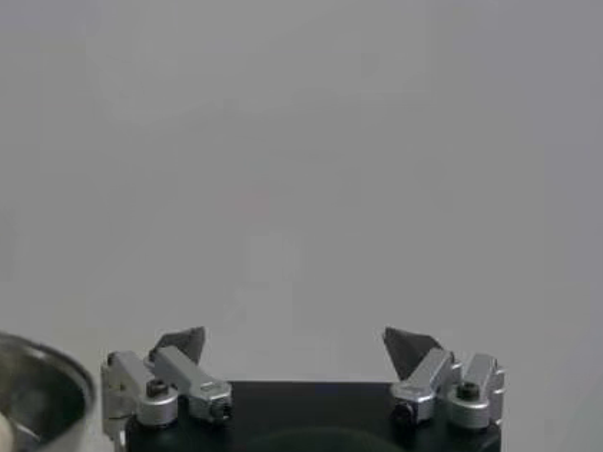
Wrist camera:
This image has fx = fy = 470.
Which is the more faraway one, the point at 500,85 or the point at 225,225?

the point at 225,225

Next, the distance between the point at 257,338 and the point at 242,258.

around 96mm

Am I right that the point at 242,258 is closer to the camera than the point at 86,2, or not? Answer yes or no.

yes

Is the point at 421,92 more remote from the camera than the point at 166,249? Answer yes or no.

no

